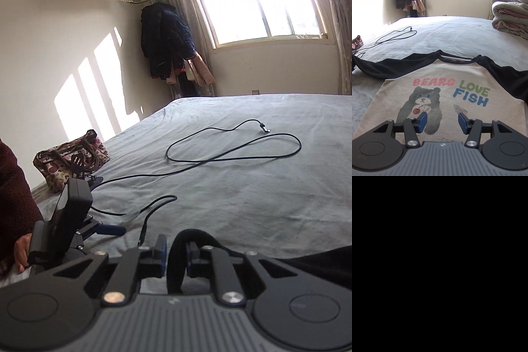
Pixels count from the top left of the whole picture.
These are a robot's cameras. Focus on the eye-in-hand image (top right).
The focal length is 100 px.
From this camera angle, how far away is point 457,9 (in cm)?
171.5

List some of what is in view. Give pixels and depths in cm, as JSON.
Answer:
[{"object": "raglan sweatshirt", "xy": [441, 84], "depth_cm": 25.2}, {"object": "bed", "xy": [455, 35], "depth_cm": 50.1}]

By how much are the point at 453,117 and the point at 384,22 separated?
7.782 ft

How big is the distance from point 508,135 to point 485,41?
1.602ft

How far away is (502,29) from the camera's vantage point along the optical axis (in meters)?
0.59

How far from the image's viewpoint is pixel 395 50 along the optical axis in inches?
17.51

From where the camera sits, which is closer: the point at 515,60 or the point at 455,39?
the point at 515,60

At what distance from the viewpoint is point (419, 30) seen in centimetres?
65.9

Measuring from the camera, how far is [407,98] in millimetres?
231

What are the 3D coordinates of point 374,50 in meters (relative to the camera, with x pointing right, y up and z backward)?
(-0.421, 0.239, -0.511)

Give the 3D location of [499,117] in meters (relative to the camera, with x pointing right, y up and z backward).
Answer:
(0.122, -0.059, -0.173)

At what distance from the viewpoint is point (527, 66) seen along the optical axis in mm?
276

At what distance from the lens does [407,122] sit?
8.4 centimetres

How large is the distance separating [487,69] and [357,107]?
0.40 metres

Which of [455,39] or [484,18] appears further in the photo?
[484,18]

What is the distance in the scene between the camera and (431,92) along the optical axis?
9.30 inches

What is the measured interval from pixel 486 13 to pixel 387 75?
7.554ft
